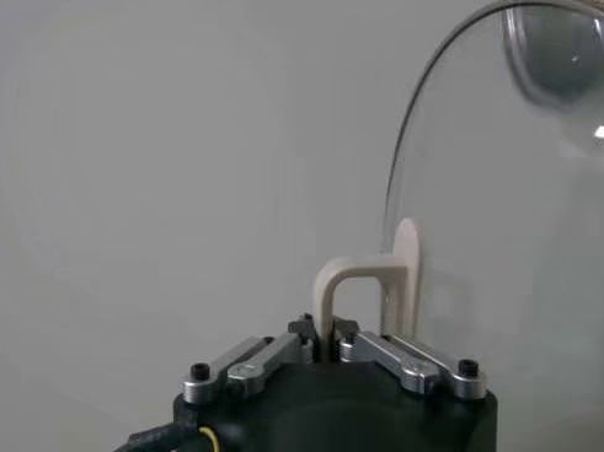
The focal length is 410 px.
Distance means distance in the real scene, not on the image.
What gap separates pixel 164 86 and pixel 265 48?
16.9cm

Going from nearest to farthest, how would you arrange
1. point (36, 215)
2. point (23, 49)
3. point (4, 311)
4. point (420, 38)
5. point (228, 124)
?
point (420, 38) → point (228, 124) → point (23, 49) → point (36, 215) → point (4, 311)

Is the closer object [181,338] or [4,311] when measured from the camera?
[181,338]

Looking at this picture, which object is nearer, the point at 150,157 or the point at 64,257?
the point at 150,157

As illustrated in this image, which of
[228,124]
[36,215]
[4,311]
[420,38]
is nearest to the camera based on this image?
[420,38]

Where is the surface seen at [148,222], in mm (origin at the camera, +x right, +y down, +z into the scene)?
(-258, -5, 675)

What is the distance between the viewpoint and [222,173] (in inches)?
24.63

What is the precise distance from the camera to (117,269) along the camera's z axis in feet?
2.32

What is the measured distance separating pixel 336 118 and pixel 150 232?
36.0cm

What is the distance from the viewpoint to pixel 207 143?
24.42 inches

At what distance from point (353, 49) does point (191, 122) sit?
0.26 meters

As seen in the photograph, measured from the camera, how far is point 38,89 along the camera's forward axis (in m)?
0.66

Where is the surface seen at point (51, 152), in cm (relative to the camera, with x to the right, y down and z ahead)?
(-43.0, -12.5, 68.5)

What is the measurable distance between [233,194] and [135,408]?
0.47 metres

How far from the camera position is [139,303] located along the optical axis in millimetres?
712

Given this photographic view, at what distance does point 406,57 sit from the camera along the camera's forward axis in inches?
21.05

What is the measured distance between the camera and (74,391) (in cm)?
78.3

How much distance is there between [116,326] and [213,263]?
23.9 cm

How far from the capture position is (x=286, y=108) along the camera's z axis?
0.58 meters

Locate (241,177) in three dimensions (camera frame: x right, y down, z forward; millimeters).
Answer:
(-93, -74, 620)

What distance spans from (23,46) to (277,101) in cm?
44.2

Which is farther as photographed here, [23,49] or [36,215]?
[36,215]

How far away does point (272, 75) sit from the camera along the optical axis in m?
0.57
